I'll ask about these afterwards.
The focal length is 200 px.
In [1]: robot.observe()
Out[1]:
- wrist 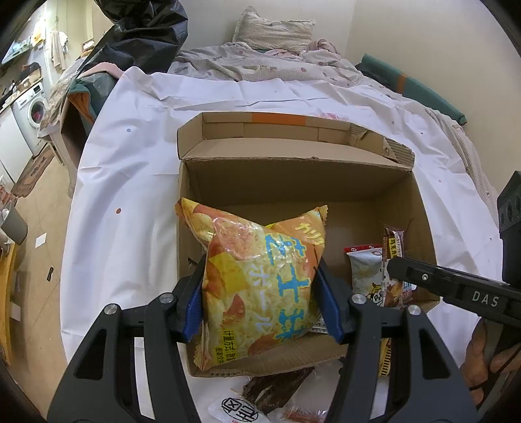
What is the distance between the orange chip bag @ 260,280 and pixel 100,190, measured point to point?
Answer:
32.5cm
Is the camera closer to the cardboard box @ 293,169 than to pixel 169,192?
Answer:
yes
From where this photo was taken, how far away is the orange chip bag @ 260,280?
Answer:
8.0cm
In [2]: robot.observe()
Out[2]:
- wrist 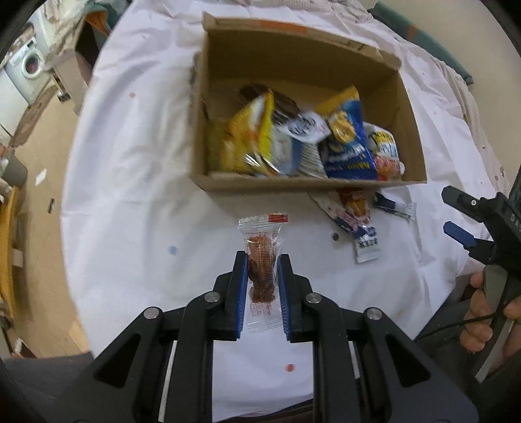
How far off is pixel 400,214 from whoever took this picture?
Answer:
26.4cm
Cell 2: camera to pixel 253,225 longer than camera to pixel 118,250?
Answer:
no
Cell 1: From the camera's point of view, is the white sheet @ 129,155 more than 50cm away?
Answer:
no
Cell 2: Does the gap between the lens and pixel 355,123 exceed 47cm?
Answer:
no
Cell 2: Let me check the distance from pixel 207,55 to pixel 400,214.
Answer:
35.6cm
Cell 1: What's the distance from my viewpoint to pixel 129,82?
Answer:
34.0cm
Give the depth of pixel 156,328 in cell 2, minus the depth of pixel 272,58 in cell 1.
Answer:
-77.8cm
